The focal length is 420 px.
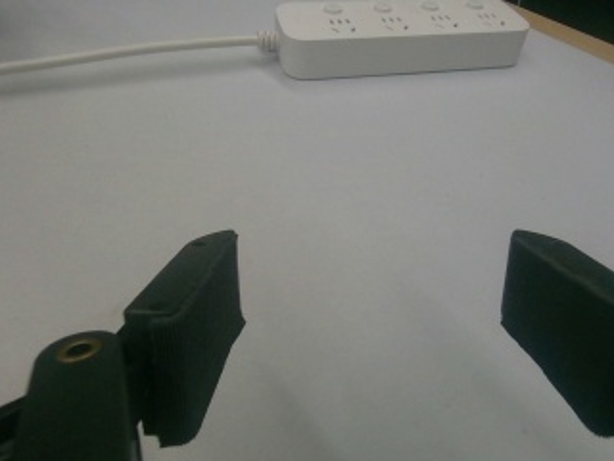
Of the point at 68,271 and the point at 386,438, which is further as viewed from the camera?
the point at 68,271

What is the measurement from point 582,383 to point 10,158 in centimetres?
28.6

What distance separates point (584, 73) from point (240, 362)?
37.1cm

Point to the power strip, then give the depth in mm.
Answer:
[400, 35], 303 mm

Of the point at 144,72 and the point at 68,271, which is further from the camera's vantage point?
the point at 144,72

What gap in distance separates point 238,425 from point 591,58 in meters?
0.42

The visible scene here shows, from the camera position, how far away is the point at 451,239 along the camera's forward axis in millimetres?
216

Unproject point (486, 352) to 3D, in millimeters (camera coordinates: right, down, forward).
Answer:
(77, 52, 174)

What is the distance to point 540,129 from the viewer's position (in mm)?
289

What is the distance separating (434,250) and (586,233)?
91mm

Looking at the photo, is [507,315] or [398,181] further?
[398,181]

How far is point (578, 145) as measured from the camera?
0.912 ft

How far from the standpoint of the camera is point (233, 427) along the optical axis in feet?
0.50

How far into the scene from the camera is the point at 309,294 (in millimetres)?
190

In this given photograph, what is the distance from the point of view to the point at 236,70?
1.053 ft

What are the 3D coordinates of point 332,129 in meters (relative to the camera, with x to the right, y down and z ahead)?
(0.018, -0.067, 0.276)

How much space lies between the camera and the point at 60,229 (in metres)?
0.21

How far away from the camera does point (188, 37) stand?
1.161 feet
